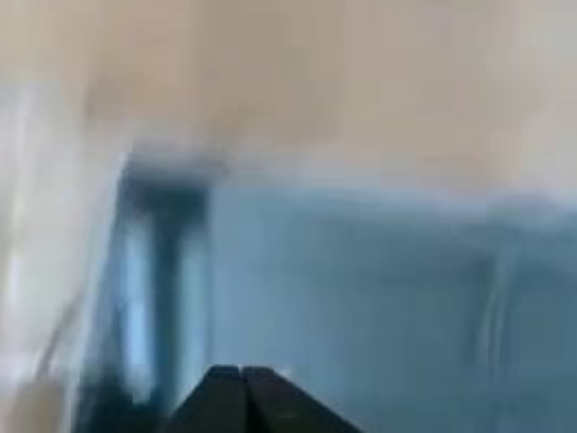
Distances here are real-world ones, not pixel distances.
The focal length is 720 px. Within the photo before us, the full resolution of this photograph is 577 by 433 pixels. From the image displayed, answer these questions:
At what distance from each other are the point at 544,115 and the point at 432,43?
0.045 meters

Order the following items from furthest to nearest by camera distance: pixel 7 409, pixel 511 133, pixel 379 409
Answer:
pixel 511 133
pixel 379 409
pixel 7 409

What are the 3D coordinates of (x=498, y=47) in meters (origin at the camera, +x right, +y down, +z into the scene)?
(0.070, -0.057, 0.266)

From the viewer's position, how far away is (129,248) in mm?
204

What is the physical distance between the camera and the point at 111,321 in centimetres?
19.6

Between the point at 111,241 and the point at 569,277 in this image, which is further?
the point at 569,277

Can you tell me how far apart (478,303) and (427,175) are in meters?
0.043

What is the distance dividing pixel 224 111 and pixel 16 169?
0.217 ft

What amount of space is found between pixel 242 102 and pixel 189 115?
0.059 feet

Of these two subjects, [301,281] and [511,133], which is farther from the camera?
[511,133]

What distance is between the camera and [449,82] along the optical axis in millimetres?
256

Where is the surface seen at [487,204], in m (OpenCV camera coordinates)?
(0.062, -0.003, 0.245)

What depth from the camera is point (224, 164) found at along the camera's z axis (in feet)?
0.727

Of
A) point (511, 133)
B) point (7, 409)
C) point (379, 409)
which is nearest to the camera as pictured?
point (7, 409)

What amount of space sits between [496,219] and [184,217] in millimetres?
101

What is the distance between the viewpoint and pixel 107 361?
19.2 cm

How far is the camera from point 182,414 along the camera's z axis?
3.35 inches

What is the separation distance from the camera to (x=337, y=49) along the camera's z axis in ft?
0.808

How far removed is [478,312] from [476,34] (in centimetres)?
9.8

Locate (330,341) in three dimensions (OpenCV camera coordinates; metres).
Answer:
(0.012, 0.037, 0.214)

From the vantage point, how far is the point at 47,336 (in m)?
0.189

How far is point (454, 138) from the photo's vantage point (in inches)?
9.81

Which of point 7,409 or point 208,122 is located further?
point 208,122
